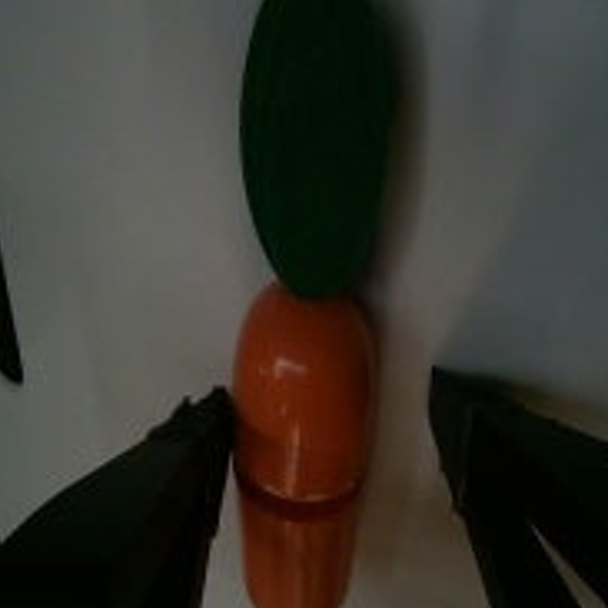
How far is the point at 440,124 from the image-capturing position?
0.451 feet

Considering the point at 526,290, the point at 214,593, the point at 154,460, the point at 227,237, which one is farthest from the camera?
the point at 214,593

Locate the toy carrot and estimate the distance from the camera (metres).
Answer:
(307, 347), 0.134 metres

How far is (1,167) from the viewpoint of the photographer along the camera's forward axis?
0.218 m

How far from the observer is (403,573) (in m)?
0.191

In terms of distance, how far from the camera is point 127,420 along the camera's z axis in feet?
0.779

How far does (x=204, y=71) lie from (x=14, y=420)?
190 millimetres

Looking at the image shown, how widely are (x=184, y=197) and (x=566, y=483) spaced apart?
0.465 ft

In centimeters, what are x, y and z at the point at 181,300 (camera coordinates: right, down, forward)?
(-4.7, -0.1, 20.1)

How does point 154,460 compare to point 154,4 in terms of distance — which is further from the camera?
point 154,4

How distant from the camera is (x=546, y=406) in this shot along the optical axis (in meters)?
0.147

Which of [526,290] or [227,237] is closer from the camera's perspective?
[526,290]

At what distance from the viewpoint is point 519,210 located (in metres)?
0.135

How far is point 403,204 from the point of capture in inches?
5.82

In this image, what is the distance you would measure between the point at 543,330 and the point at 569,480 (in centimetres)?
6.3

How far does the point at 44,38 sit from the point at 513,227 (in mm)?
167

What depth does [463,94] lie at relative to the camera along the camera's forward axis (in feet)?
0.436

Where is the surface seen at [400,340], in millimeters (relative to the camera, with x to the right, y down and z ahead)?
(30, 9, 162)
